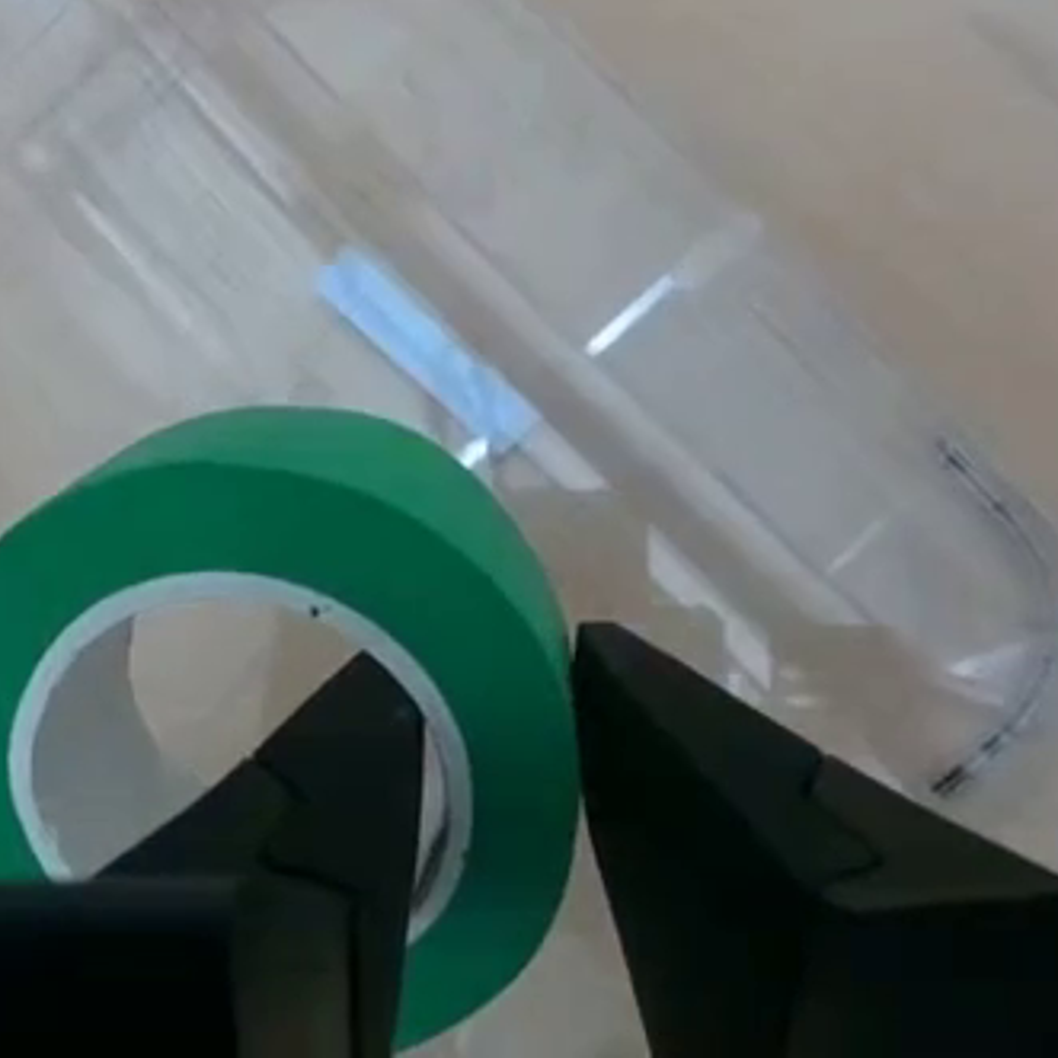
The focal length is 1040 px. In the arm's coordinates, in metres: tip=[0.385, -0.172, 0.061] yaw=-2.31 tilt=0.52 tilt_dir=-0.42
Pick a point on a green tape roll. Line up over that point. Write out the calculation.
Green tape roll: at (286, 503)
Where the gripper would land: (495, 663)
Error right in the image ~ -0.015 m
Error up in the image ~ 0.015 m
Image right, in the arm's axes = (cos(yaw), sin(yaw)) = (cos(-2.31), sin(-2.31)) = (-0.674, -0.739)
Image up, in the arm's axes = (-sin(yaw), cos(yaw)) = (0.739, -0.674)
Move = error right * image right + error up * image up = -0.015 * (-0.674, -0.739) + 0.015 * (0.739, -0.674) = (0.021, 0.001) m
New position = tip + move = (0.385, -0.172) + (0.021, 0.001) = (0.406, -0.171) m
Distance to move = sqrt(0.021**2 + 0.001**2) = 0.021 m
Lined up to begin with (within 0.02 m)? 0.021 >= 0.02, so no
